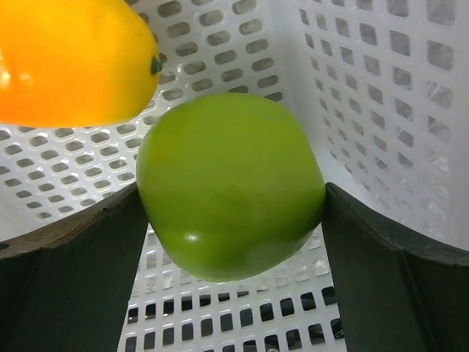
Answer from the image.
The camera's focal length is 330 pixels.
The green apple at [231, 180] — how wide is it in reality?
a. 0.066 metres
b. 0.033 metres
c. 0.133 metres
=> a
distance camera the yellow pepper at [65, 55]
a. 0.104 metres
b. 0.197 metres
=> a
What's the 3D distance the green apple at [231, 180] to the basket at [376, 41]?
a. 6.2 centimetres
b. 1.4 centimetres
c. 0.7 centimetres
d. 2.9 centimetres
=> a
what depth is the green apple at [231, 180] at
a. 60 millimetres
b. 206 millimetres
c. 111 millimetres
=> c
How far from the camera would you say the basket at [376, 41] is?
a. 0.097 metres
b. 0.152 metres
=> a
